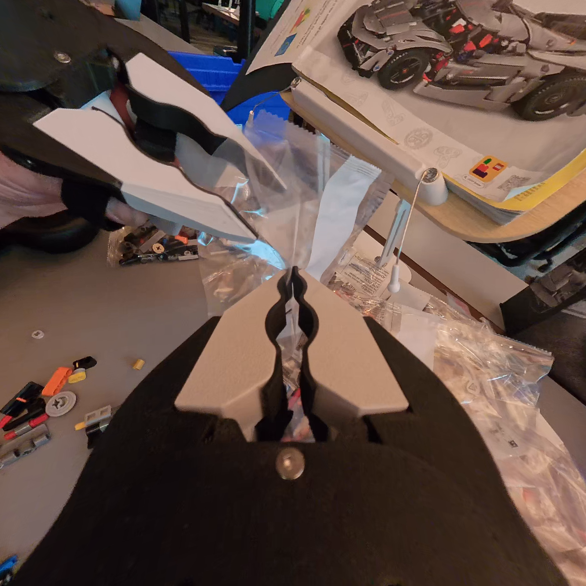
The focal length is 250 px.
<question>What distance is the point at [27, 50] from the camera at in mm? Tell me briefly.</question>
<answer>The camera is 107 mm from the point at [27, 50].</answer>
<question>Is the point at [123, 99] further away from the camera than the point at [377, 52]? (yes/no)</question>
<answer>No.</answer>
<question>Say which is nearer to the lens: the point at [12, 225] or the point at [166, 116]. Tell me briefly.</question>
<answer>The point at [166, 116] is closer to the camera.</answer>
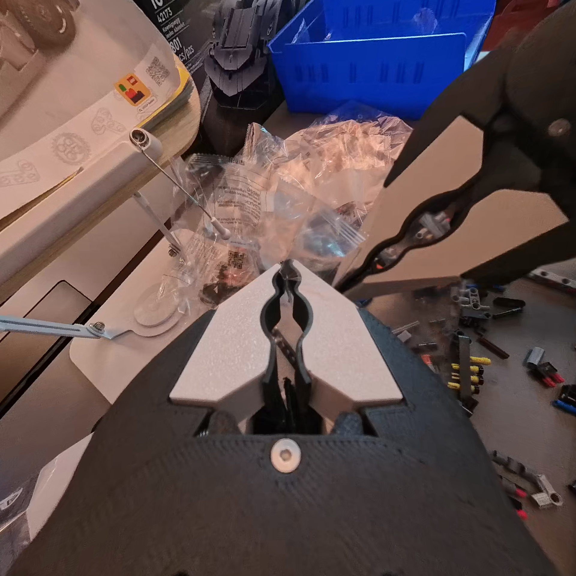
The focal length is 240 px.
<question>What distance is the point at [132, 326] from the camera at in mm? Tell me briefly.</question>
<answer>The camera is 305 mm from the point at [132, 326].</answer>
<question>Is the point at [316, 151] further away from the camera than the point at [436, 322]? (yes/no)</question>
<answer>Yes.</answer>
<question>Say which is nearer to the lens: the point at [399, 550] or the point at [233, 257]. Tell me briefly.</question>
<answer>The point at [399, 550] is closer to the camera.</answer>
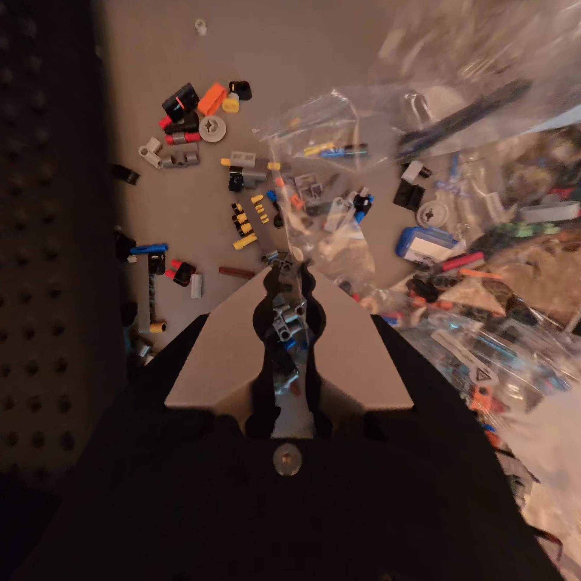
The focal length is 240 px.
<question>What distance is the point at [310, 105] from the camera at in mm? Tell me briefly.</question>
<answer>The camera is 164 mm from the point at [310, 105].</answer>
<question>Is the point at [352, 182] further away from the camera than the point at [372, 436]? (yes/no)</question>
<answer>Yes.</answer>
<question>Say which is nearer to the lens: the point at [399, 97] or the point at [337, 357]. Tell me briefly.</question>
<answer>The point at [337, 357] is closer to the camera.</answer>
